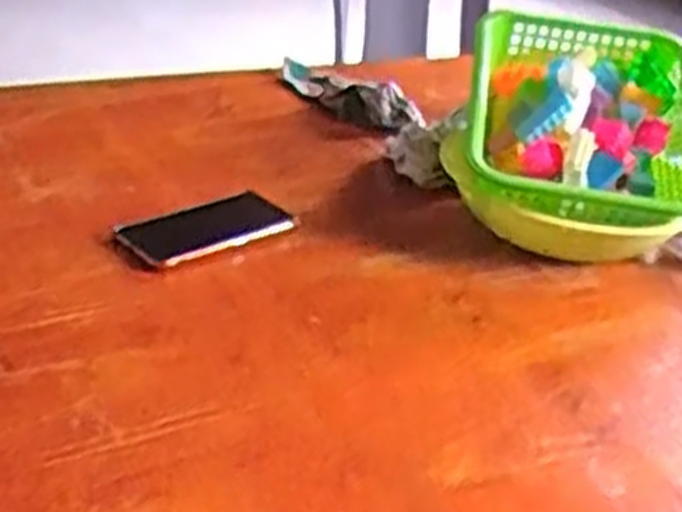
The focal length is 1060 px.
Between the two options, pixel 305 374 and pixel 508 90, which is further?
pixel 508 90

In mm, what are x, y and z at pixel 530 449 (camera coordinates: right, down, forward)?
(132, 136, 754)

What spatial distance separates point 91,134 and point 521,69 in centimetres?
47.6

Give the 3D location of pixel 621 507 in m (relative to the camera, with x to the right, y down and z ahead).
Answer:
(0.184, 0.166, 0.714)

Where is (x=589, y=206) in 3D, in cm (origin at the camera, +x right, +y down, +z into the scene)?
(22.2, -4.4, 98.5)

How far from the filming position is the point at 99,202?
1.01 meters

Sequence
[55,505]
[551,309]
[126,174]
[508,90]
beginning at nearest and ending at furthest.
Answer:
[55,505], [551,309], [126,174], [508,90]

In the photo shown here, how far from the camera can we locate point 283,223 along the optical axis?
3.327ft

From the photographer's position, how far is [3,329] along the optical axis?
81.0cm

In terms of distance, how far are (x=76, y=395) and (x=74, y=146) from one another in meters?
0.44

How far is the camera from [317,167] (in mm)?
1181

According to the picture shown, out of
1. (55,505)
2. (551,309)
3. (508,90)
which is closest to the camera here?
(55,505)

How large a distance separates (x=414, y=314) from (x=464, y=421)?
0.14 m

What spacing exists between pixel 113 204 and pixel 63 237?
3.15 inches

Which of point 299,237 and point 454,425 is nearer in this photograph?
point 454,425

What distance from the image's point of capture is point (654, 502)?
724mm

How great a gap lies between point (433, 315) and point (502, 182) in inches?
6.78

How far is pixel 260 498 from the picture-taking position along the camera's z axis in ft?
2.18

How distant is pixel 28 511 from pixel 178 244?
36.7 cm

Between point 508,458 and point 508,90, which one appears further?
point 508,90

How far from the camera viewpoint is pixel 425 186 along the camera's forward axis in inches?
45.22

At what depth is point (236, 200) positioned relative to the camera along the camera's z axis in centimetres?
104.1

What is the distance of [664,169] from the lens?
1.08 metres
